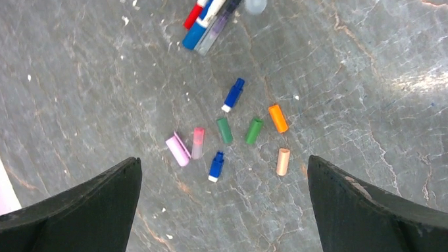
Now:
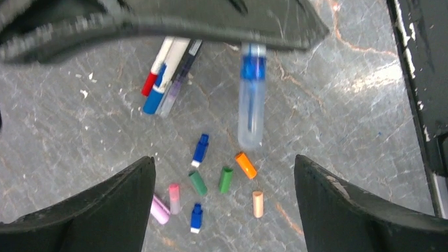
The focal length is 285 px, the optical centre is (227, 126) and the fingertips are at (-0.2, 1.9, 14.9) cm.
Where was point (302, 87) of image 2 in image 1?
[356, 41]
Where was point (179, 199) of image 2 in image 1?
[202, 144]
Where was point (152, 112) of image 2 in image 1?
[191, 47]
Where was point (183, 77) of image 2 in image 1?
[229, 14]
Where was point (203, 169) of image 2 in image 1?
[232, 116]
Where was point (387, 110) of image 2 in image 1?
out of view
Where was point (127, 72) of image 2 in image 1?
[173, 2]
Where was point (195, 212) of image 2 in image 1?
[217, 160]
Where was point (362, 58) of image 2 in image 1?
[431, 14]
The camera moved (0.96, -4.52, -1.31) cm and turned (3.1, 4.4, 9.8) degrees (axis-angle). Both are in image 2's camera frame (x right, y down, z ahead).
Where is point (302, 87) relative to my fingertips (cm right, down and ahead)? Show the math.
Same point in image 1: (356, 41)
Lens distortion: small
Without the rotation = (356, 41) rotated by (-3.1, -4.4, -9.8) degrees = (315, 42)
Disparity in y = 42 - 87 = -45 px
Pixels from centre = 42 - 126 = -84 px
Depth = (focal length × move down - pixels from centre × move ahead) / disparity = (285 × (-4.52) - (-84) × (-1.31)) / (-45) = (-1288.2 - 110.04) / (-45) = -1398.24 / (-45) = 31.1 cm
Right of the camera = (x - centre x) × depth / focal length = (302 - 227) × 31.1 / 285 = 8.2 cm
Down from the camera = (y - centre y) × depth / focal length = (87 - 126) × 31.1 / 285 = -4.3 cm
Offset = (right, down, depth) - fingertips = (8.2, -4.3, 31.1) - (-0.2, 1.9, 14.9) = (8.4, -6.2, 16.2) cm
Would the fingertips close on that exact spot? no
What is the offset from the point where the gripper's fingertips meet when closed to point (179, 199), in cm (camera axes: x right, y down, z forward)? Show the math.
Same point in image 1: (202, 144)
Lens distortion: small
Without the rotation = (202, 144) rotated by (-3.1, -4.4, -9.8) degrees = (184, 166)
Disparity in y = 166 - 199 = -33 px
Pixels from centre = 166 - 126 = 40 px
Depth = (focal length × move down - pixels from centre × move ahead) / disparity = (285 × (-4.52) - 40 × (-1.31)) / (-33) = (-1288.2 - (-52.4)) / (-33) = -1235.8 / (-33) = 37.4 cm
Right of the camera = (x - centre x) × depth / focal length = (179 - 227) × 37.4 / 285 = -6.3 cm
Down from the camera = (y - centre y) × depth / focal length = (199 - 126) × 37.4 / 285 = 9.6 cm
Offset = (right, down, depth) - fingertips = (-6.3, 9.6, 37.4) - (-0.2, 1.9, 14.9) = (-6.1, 7.7, 22.5) cm
Would the fingertips close on that exact spot? no
